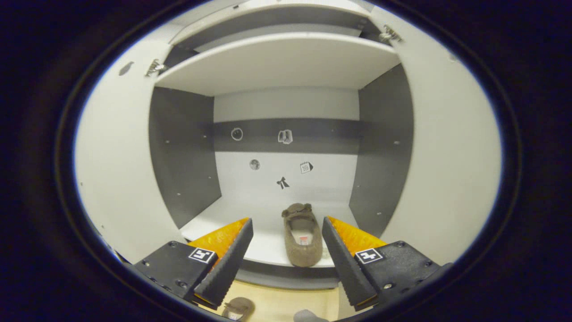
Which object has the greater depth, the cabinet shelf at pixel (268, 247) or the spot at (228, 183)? The spot at (228, 183).
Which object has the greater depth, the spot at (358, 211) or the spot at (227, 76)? The spot at (358, 211).
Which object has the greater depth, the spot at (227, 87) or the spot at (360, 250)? The spot at (227, 87).
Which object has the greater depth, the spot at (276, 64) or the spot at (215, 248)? The spot at (276, 64).
